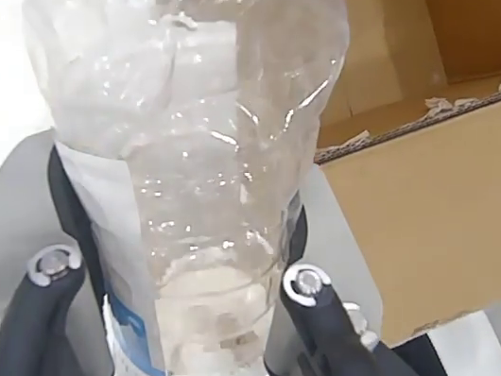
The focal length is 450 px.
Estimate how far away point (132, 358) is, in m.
0.129
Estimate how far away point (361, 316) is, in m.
0.095
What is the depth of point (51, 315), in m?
0.085
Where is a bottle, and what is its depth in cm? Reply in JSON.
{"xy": [186, 37], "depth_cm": 7.9}
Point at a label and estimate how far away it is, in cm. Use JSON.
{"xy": [102, 182], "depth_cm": 9.5}
